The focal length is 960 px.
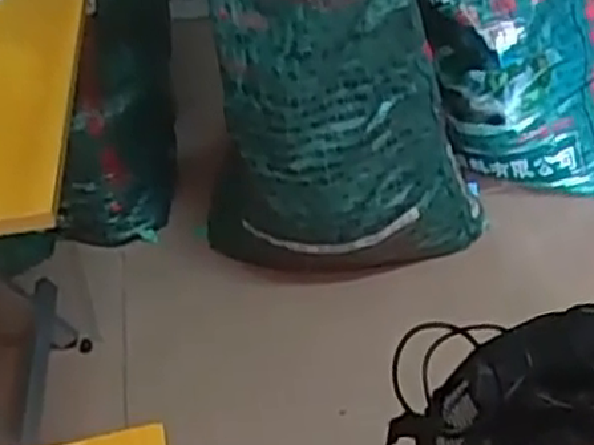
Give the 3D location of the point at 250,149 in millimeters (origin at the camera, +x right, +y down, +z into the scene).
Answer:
(-56, -89, 1168)

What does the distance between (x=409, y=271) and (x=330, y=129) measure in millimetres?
259

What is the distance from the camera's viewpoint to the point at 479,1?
120.6 cm

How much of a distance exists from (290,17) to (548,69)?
40.0 cm

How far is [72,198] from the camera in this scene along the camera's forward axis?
4.457 ft

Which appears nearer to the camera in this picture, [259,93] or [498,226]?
[259,93]

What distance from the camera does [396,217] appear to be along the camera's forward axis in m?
1.253

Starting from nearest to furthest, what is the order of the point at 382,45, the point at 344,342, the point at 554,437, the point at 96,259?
the point at 554,437 < the point at 382,45 < the point at 344,342 < the point at 96,259

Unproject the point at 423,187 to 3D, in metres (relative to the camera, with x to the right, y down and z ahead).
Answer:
(0.166, -0.046, 1.257)

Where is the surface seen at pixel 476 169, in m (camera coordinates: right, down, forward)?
(0.266, -0.079, 1.406)

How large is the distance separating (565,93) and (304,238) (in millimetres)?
410

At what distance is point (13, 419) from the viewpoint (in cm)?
121.1

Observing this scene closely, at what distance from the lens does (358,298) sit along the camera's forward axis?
1.273m

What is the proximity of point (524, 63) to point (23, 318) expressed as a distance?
28.15 inches

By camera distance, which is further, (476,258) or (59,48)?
(476,258)

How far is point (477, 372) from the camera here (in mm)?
727

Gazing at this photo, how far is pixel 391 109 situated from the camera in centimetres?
116.2

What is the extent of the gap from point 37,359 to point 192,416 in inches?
8.49

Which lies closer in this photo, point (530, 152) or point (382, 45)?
point (382, 45)

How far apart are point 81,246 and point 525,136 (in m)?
0.634

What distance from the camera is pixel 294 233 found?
122.3 cm

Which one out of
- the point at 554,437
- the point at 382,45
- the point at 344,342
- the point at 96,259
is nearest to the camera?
the point at 554,437

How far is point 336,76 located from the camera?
3.613 ft
